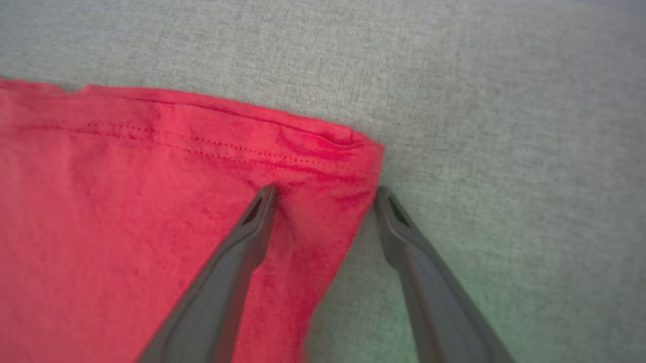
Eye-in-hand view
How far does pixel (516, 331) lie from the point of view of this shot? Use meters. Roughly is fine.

It's roughly 0.09 meters from the lens.

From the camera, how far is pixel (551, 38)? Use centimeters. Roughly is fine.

Somewhere near 9 centimeters.

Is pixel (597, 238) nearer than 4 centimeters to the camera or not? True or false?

false

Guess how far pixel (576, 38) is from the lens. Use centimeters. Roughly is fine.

The depth is 9 centimeters.

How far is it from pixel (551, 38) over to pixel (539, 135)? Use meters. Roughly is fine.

Roughly 0.04 meters.

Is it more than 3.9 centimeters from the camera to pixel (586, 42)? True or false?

true

